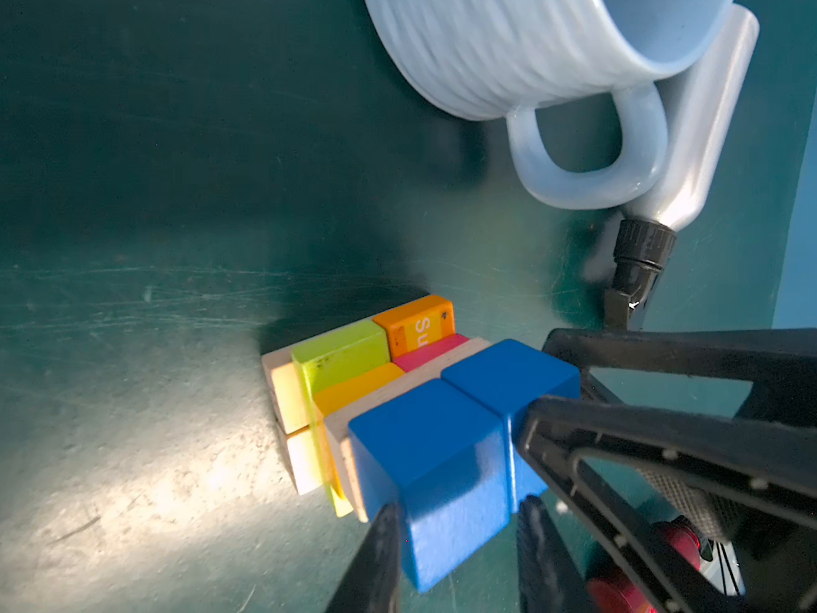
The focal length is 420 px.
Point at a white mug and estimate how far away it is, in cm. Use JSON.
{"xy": [507, 34], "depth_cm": 11.1}
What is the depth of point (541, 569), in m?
0.072
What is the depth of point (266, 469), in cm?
16.1
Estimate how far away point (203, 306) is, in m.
0.137
